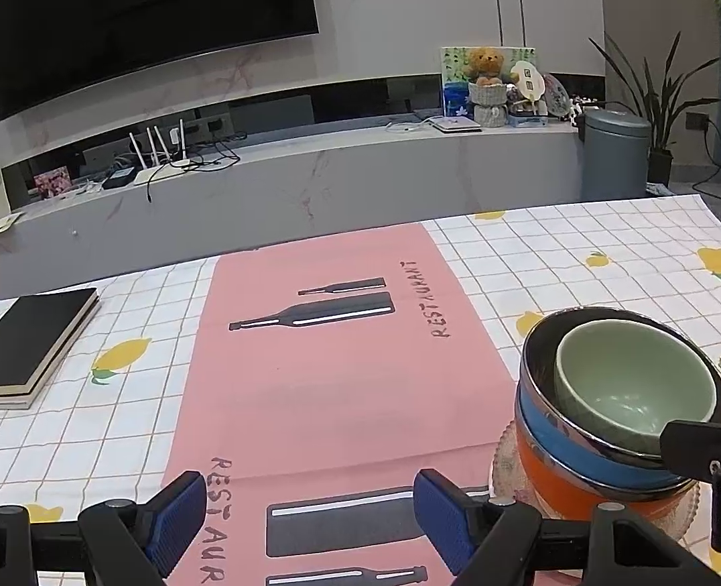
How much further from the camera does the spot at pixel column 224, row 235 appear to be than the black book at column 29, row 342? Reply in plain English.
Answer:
About 3.7ft.
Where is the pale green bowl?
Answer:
The pale green bowl is inside the top of a stack of metal-rimmed bowls.
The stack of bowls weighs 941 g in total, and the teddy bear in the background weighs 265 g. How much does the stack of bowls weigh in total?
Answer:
The stack of bowls weighs 941 g in total.
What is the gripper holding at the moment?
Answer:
Nothing
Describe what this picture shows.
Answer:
A table with a lemon-patterned checked cloth and a pink bottle-print mat holds dark-covered books and a stack of bowls, with a ledge, a router and a screen behind it.
